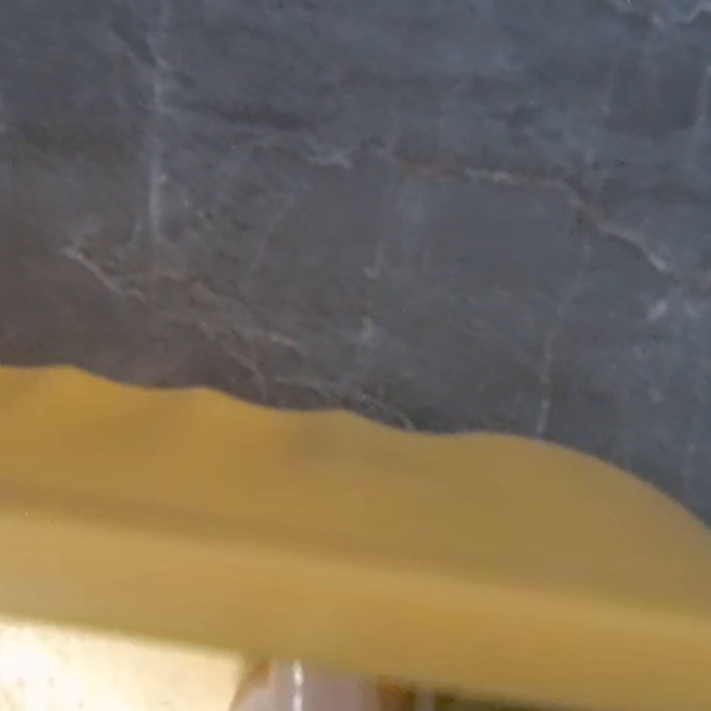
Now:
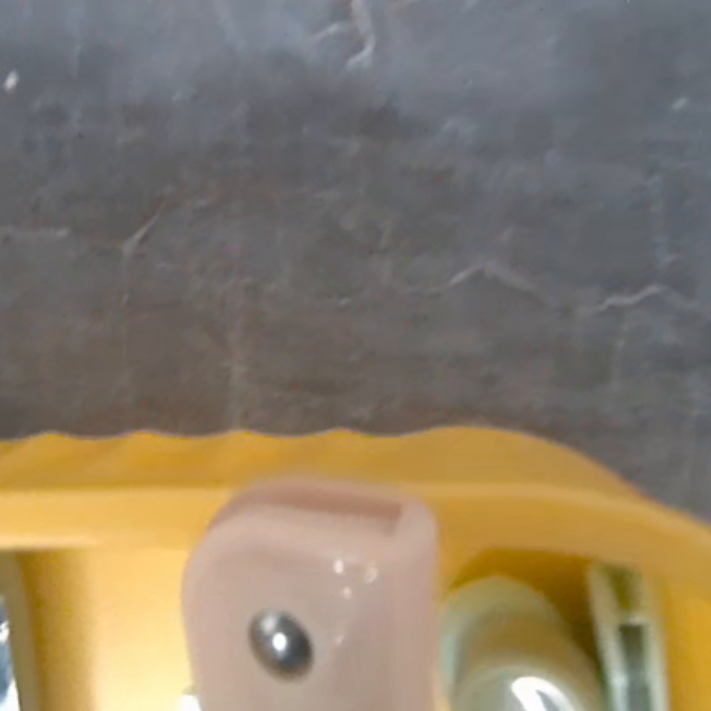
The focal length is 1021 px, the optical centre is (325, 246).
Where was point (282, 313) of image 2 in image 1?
[228, 6]
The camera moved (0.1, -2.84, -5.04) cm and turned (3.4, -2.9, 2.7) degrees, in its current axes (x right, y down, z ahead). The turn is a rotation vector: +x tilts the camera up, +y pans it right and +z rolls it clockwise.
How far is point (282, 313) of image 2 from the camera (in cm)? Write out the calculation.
Match in image 1: (228, 6)
Lens distortion: small, but non-square pixels can throw off triangulation
Depth by eye ≈ 16.7 cm
